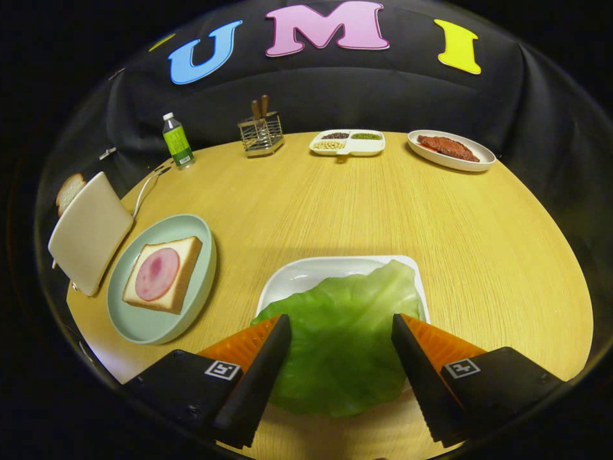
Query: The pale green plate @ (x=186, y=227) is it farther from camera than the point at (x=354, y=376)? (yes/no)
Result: yes
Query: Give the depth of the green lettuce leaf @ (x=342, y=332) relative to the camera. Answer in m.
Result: 0.12 m
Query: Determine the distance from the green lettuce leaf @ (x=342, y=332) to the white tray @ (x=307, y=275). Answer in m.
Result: 0.08 m
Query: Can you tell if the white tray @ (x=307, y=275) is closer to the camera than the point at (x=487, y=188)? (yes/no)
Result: yes
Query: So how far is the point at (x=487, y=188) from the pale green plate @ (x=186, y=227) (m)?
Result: 0.49 m
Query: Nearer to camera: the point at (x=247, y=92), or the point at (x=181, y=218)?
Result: the point at (x=181, y=218)
